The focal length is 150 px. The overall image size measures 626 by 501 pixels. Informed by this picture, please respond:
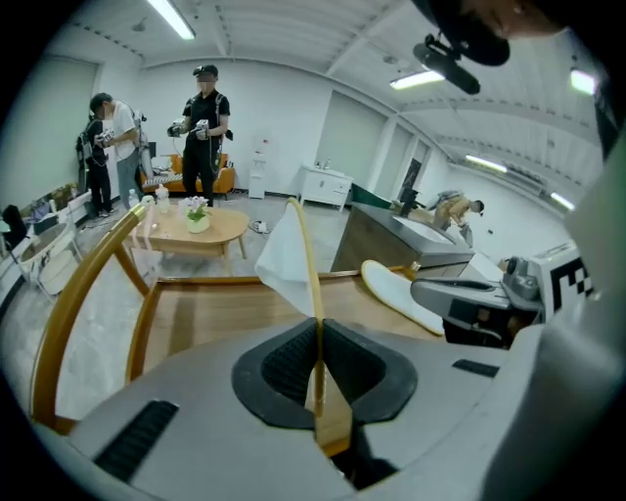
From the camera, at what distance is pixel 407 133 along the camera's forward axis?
294.4cm

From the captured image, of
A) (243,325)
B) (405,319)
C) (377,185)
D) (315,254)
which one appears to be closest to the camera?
(243,325)

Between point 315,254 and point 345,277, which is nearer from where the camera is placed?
point 345,277

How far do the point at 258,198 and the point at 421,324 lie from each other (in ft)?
9.85

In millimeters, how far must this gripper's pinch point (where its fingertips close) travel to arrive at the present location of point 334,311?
179

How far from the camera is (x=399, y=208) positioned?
339.0 centimetres

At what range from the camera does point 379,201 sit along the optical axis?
3075mm

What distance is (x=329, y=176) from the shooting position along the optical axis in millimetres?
2676

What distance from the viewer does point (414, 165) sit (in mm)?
3540

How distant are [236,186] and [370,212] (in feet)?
9.67

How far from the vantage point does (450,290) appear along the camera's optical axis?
0.365ft

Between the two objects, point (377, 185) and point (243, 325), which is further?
point (377, 185)

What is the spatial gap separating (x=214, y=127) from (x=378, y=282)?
1791 mm

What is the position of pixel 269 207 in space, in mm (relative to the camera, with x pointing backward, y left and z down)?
(-2412, 805, -691)

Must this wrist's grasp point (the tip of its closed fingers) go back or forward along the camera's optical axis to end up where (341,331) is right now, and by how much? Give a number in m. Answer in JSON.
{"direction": "back", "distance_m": 0.026}

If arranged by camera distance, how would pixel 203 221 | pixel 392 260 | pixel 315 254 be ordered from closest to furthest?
1. pixel 392 260
2. pixel 203 221
3. pixel 315 254

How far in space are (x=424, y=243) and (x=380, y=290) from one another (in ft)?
1.12

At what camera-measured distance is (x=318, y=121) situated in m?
2.36

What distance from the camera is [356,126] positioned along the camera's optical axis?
2.64m

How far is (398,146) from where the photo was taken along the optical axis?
10.224 feet

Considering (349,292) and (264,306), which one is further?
(349,292)

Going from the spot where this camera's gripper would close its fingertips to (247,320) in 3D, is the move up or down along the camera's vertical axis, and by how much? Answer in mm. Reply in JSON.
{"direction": "down", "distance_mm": 66}

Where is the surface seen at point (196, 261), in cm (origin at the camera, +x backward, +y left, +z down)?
(-104.7, 101.9, 11.4)

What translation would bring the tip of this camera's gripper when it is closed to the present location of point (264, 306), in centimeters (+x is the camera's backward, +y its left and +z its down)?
(-13.4, 10.0, 5.0)

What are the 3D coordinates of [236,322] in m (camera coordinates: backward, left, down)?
(-0.208, 0.130, 0.120)

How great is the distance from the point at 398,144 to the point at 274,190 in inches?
132.06

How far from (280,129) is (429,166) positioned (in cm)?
419.9
